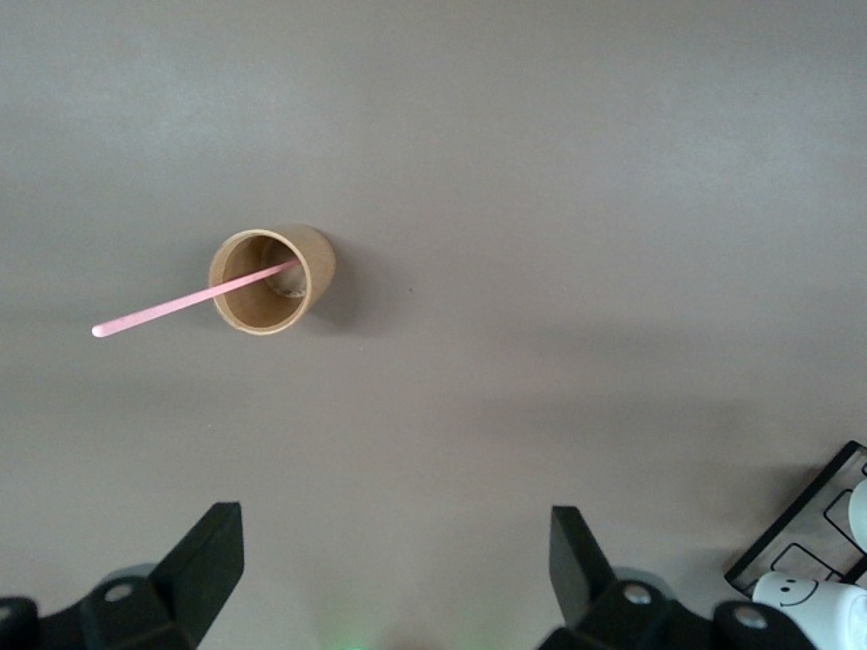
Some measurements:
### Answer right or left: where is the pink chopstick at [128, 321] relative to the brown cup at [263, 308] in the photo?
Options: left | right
left

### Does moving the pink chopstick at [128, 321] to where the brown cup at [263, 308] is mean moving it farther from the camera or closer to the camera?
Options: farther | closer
farther

